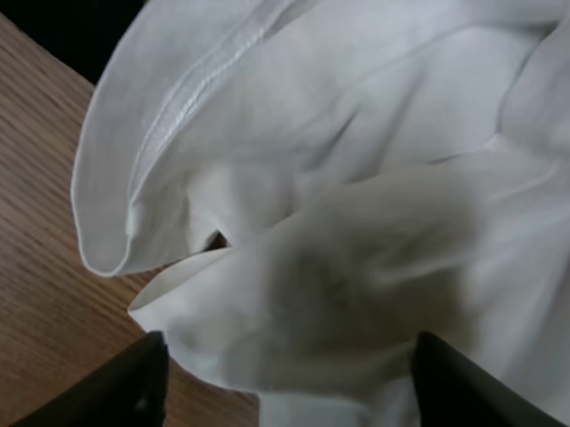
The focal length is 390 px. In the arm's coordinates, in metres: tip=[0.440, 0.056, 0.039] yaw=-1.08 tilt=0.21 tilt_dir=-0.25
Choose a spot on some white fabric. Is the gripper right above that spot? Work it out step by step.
White fabric: pixel (413, 144)
Going straight down, the gripper lands at: (276, 283)
Error right in the picture ≈ 0.046 m
Error up in the picture ≈ 0.046 m
Picture right, in the arm's axes = (cos(yaw), sin(yaw)) = (cos(-1.08), sin(-1.08)) = (0.471, -0.882)
Picture up, in the arm's axes = (-sin(yaw), cos(yaw)) = (0.882, 0.471)
Move = error right * picture right + error up * picture up = 0.046 * (0.471, -0.882) + 0.046 * (0.882, 0.471) = (0.062, -0.019) m
New position = tip + move = (0.440, 0.056) + (0.062, -0.019) = (0.502, 0.037) m
Length of the move = sqrt(0.062^2 + (-0.019)^2) = 0.065 m
Lined up (within 0.02 m)? 0.065 >= 0.02, so no
